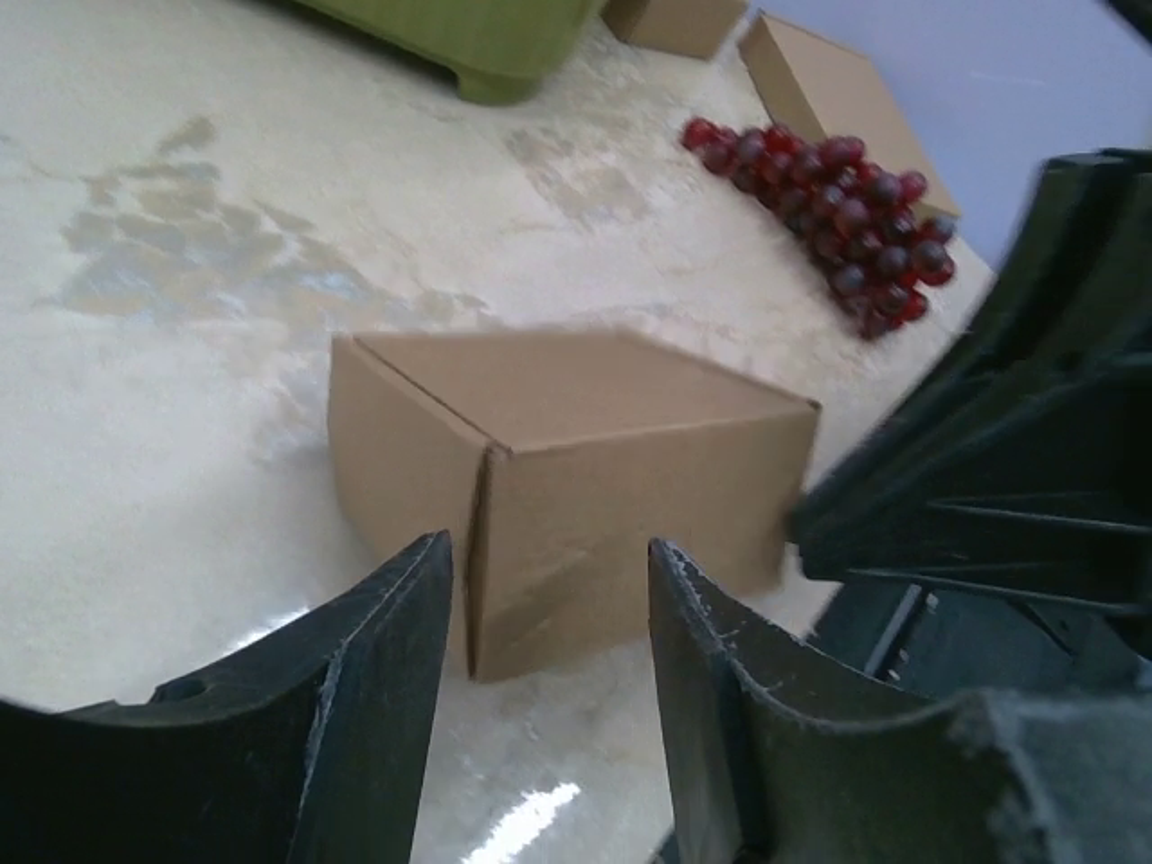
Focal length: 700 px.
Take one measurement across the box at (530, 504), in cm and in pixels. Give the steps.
Physical size: about 13.8 cm
Edge pixels: (344, 509), (792, 498)
Apparent size = sqrt((792 - 344)^2 + (509 - 498)^2) = 448 px
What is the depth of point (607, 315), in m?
0.352
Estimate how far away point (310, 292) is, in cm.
27.9
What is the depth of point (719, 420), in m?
0.183
